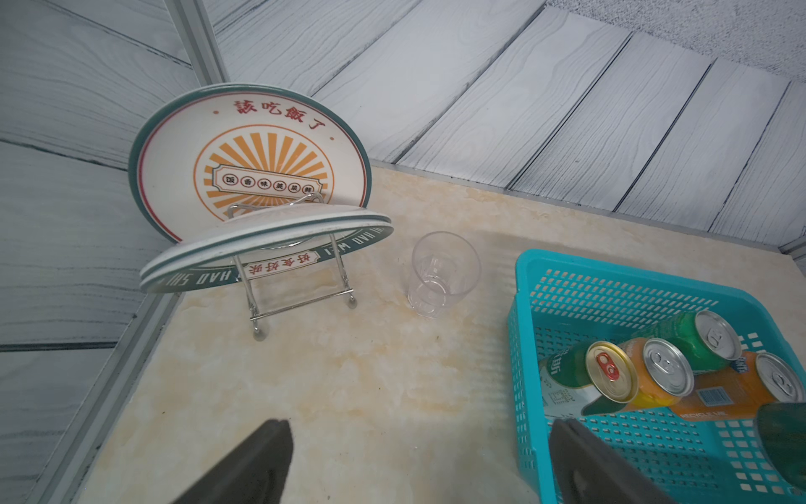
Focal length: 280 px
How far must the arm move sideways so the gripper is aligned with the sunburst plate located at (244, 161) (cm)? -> left by 15.0 centimeters
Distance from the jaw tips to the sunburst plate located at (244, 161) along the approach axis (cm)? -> 20.2 centimeters
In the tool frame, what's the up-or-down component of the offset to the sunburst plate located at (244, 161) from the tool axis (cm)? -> up by 5.1 centimeters
